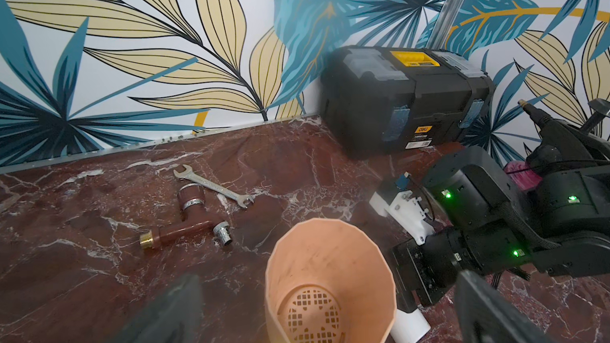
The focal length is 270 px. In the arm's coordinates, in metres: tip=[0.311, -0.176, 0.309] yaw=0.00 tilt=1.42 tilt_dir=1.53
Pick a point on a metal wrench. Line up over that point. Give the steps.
Metal wrench: at (187, 175)
Where the gripper would land: below the image
Offset right in the image ≈ -0.178 m
Offset up in the image ≈ 0.291 m
Image right, in the arm's axes = (cos(yaw), sin(yaw)) = (cos(0.00), sin(0.00)) = (1.000, 0.000)
Image up, in the arm's axes = (-sin(yaw), cos(yaw)) = (0.000, 1.000)
Move = offset right × image right + offset up × image up = -0.178 × (1.000, 0.000) + 0.291 × (0.000, 1.000) = (-0.178, 0.291) m
Target = tip + move = (0.311, -0.176) + (-0.178, 0.291) = (0.133, 0.115) m
Length of the move = √((-0.178)² + 0.291²) = 0.341 m
Lined up to begin with (within 0.02 m)? 0.341 ≥ 0.02, so no
